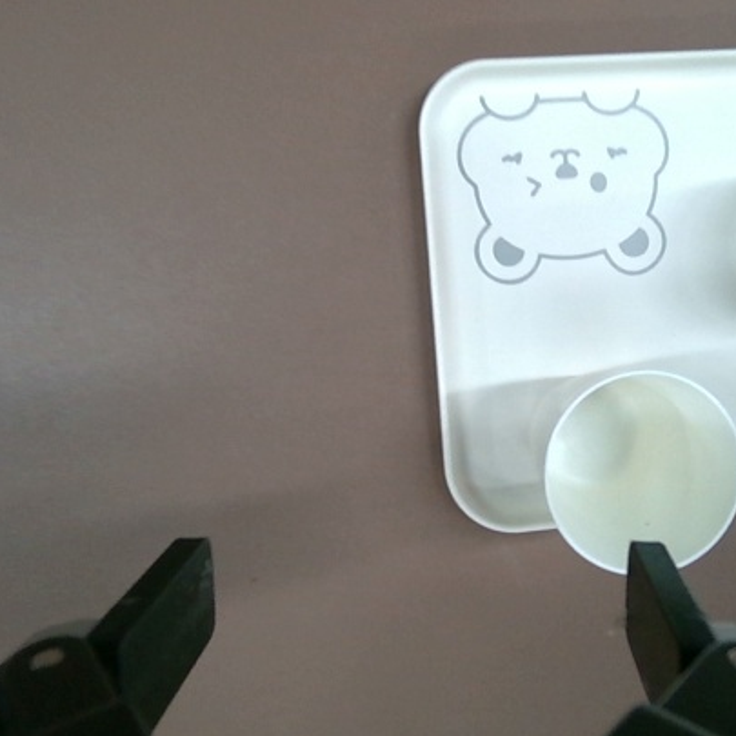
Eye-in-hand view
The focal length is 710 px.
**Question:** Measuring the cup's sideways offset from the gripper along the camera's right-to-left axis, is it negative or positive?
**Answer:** negative

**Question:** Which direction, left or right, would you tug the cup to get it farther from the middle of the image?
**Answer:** right

